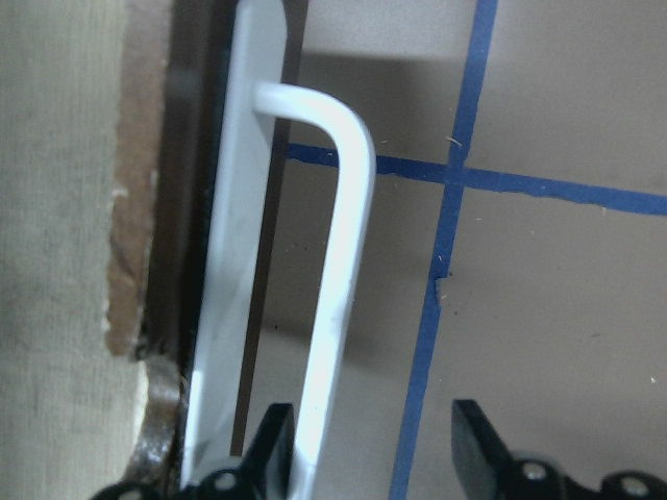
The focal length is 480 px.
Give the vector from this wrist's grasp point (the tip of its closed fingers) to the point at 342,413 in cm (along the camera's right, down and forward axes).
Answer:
(-0.9, 4.1, 13.3)

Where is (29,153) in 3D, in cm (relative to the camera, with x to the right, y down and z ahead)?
(-10.5, -3.2, 16.3)

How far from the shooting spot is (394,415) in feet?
0.929

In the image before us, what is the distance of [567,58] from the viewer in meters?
0.229

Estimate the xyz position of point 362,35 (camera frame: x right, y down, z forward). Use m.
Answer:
(0.012, -0.112, 0.255)

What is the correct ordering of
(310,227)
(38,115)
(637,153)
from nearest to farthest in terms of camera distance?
(38,115) < (637,153) < (310,227)

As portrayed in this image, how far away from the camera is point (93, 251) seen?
17.0cm

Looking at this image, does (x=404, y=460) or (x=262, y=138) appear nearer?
(x=262, y=138)

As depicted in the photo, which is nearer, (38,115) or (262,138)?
(262,138)

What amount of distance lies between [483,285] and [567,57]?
0.391ft

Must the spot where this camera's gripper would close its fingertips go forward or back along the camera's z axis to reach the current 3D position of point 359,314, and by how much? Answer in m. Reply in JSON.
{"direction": "forward", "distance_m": 0.120}

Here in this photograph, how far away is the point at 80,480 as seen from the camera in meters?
0.183

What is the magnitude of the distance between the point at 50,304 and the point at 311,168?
0.492ft

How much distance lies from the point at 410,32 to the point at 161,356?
0.206m

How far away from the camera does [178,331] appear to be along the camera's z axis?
12.0 cm

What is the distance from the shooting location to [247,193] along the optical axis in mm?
133

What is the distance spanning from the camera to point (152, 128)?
4.06 inches

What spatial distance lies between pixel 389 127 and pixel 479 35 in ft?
0.205

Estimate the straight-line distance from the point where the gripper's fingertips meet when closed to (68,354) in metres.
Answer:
0.113

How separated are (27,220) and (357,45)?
0.178 meters

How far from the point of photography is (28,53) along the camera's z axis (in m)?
0.157

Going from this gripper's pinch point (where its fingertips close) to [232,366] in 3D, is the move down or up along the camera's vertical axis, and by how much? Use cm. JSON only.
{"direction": "up", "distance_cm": 2.4}

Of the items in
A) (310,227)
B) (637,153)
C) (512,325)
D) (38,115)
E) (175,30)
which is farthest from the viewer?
(310,227)

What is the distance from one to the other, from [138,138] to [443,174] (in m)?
0.180

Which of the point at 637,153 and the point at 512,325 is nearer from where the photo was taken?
the point at 637,153

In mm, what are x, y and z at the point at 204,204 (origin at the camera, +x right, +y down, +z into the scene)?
(-34, -11, 120)

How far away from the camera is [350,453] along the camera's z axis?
11.61 inches
